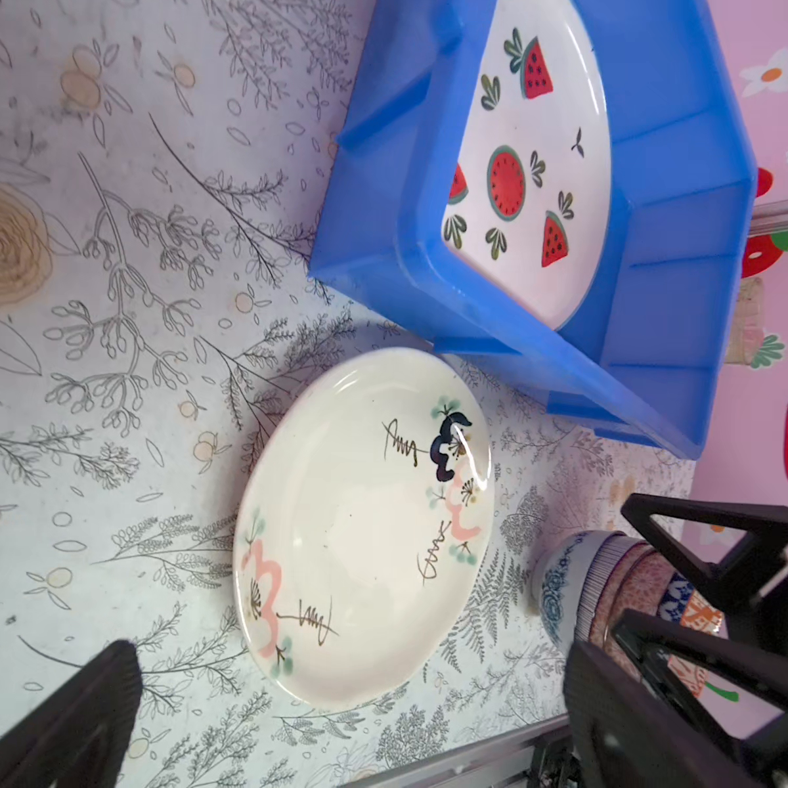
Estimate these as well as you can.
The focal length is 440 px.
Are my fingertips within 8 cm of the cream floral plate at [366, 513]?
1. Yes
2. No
2
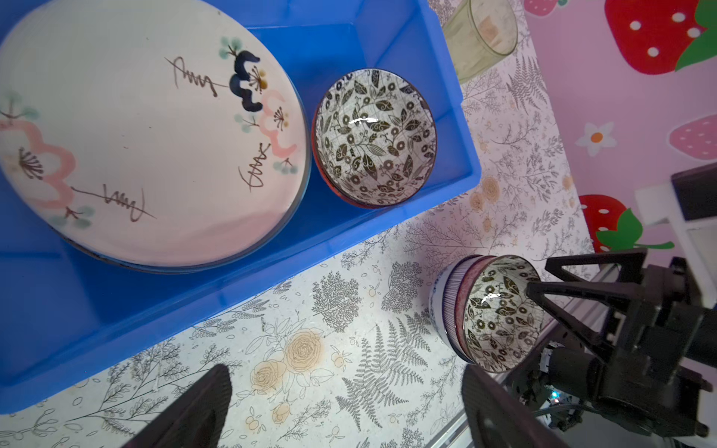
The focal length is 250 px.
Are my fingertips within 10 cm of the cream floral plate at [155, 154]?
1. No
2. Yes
1
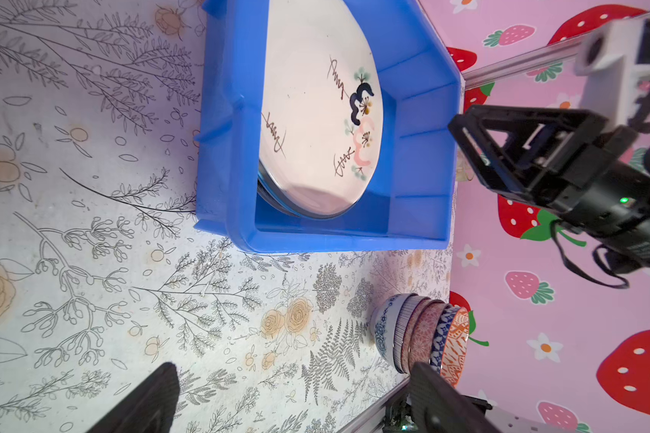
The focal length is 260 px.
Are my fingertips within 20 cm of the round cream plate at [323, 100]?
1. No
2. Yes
1
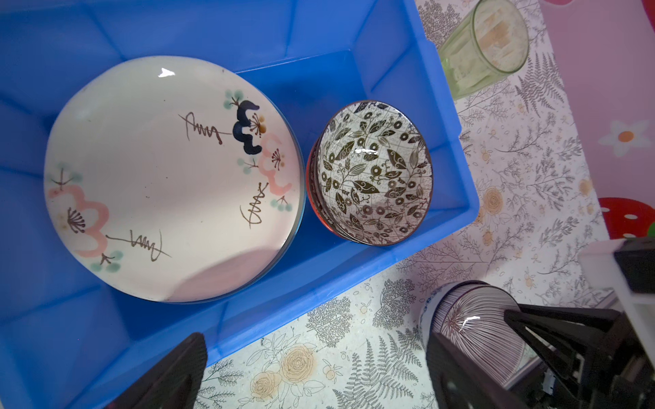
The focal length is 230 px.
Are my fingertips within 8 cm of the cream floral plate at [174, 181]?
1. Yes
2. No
2
